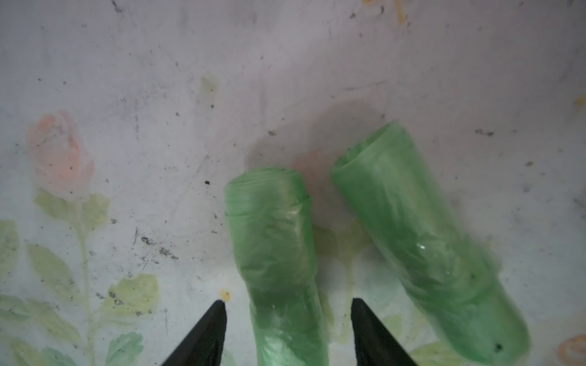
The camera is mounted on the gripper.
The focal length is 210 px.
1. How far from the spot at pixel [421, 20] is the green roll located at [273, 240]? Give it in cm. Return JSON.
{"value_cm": 11.1}
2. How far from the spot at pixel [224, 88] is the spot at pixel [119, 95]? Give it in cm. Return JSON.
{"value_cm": 5.9}
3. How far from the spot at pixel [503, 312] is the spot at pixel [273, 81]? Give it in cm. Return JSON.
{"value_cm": 13.3}
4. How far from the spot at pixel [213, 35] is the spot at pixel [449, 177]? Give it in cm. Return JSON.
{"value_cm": 13.3}
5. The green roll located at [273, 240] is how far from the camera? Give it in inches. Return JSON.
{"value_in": 3.4}
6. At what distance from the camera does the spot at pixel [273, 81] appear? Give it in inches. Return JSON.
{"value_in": 4.0}
